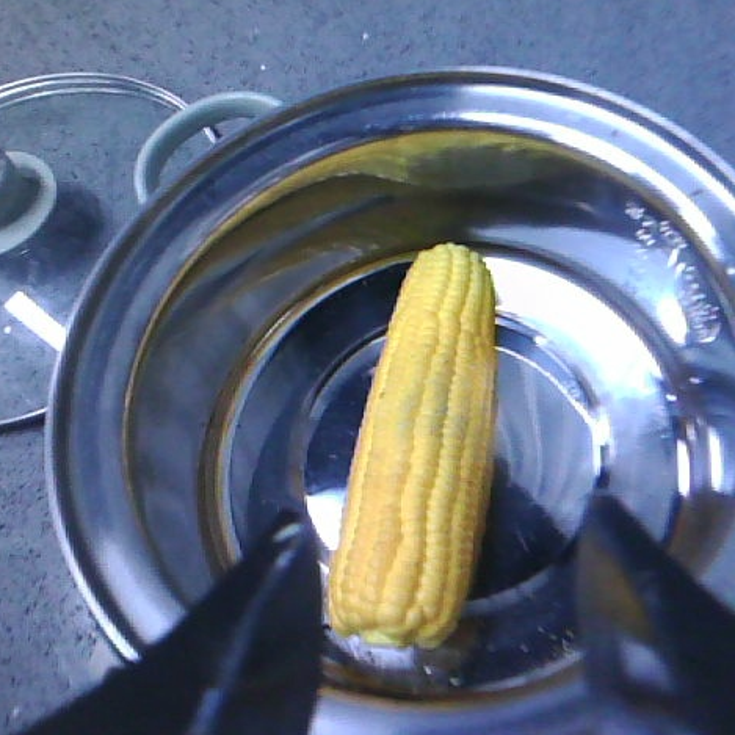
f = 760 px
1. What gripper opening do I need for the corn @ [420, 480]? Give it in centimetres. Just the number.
4.8
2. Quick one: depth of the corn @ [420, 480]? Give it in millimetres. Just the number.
253
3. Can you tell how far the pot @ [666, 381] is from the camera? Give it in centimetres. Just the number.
27.7
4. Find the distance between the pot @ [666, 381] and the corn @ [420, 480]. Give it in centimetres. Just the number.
9.7
